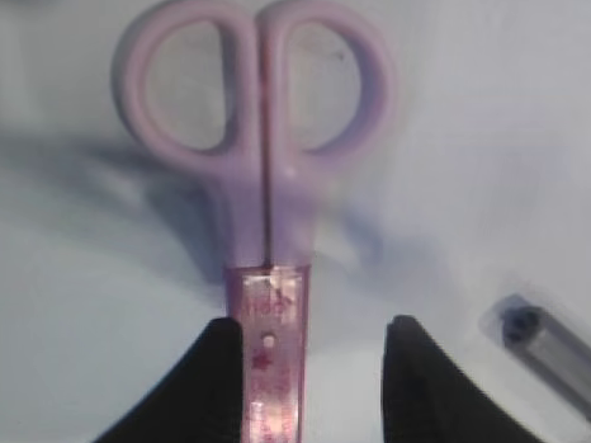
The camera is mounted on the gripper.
how far to the pink scissors at pixel (264, 230) from gripper tips in each direction
In inches, please.
Left by 0.4 in / up by 0.7 in / forward by 0.8 in
